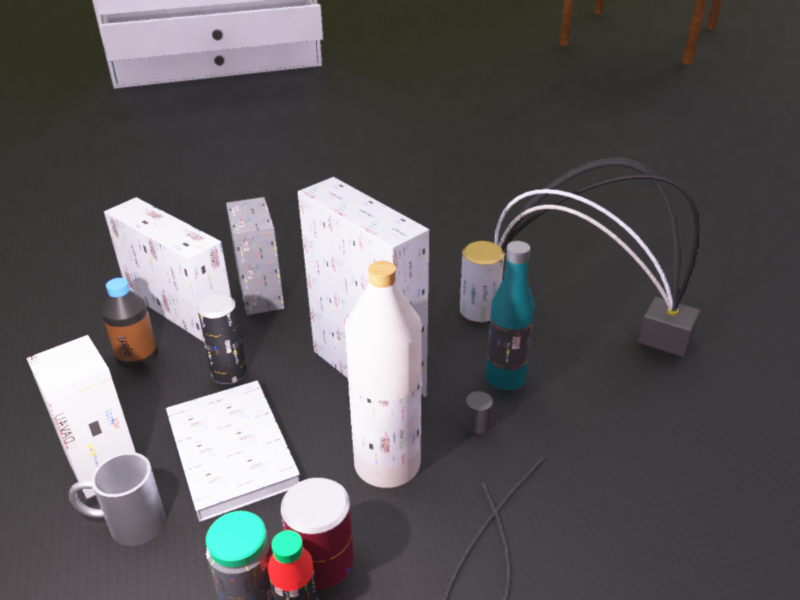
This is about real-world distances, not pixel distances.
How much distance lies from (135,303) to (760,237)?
114.0 cm

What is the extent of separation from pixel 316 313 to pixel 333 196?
7.98 inches

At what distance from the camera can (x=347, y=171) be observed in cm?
167.5

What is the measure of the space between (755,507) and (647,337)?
12.51 inches

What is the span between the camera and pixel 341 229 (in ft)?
3.166

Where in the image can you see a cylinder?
[478, 412]

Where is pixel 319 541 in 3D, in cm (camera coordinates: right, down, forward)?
(-8.5, 25.5, 79.1)

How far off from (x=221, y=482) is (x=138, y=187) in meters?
0.898

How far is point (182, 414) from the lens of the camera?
3.410 feet

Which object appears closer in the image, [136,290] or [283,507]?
[283,507]

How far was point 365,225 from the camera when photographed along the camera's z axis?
3.068ft

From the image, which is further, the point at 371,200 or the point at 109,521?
the point at 371,200

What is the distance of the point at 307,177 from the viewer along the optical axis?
165.4cm

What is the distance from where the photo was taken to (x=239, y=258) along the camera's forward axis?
46.77 inches

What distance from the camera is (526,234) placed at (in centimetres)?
145.4

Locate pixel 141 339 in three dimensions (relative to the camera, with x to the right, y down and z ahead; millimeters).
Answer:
(-390, 60, 1128)

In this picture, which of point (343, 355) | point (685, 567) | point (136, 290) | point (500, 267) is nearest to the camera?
point (685, 567)

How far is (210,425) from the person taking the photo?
1.022m
